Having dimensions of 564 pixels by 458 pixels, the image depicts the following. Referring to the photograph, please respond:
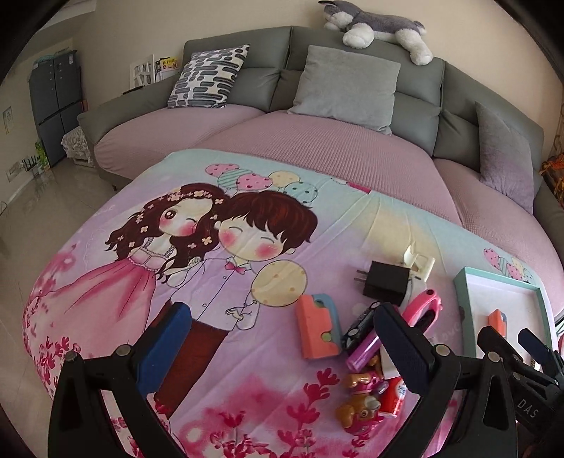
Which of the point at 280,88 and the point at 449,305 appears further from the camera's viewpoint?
the point at 280,88

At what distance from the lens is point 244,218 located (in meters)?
0.31

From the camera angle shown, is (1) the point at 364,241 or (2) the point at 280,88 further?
(2) the point at 280,88

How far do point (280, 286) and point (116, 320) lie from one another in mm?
202

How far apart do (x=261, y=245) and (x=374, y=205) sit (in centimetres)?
21.7

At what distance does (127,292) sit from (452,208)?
2.209 ft

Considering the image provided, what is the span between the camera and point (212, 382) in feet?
0.54

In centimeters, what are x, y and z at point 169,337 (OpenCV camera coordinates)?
(-4.9, 4.1, 7.9)

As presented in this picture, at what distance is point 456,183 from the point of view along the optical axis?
20.98 inches

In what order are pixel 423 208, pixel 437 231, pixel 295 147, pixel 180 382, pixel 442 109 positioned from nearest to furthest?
pixel 180 382
pixel 437 231
pixel 423 208
pixel 295 147
pixel 442 109

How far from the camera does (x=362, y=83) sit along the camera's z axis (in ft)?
2.02

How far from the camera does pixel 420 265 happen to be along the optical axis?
0.788 ft

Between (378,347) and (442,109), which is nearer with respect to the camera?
(378,347)

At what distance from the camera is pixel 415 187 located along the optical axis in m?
0.44

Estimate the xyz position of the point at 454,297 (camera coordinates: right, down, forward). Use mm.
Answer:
(251, 80, 231)

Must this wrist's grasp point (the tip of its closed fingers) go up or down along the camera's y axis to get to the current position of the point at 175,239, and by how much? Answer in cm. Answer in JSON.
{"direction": "up", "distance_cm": 3.9}

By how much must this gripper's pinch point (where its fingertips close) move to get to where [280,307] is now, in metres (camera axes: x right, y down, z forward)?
(0.000, 0.035, 0.097)

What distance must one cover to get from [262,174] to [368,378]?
0.36 metres

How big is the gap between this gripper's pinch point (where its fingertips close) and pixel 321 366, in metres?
0.11

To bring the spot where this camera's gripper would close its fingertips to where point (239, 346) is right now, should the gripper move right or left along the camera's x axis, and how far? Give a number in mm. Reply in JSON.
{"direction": "left", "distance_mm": 41}

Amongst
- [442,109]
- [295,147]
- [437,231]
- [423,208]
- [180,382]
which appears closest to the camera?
[180,382]

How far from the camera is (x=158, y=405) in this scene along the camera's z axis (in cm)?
13.7

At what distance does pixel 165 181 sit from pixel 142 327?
28.5 centimetres

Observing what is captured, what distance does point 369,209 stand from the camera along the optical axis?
13.59 inches

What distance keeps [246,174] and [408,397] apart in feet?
1.39

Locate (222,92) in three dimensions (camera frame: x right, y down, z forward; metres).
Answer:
(-0.273, -0.700, 0.802)

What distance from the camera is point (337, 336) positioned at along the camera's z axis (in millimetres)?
190
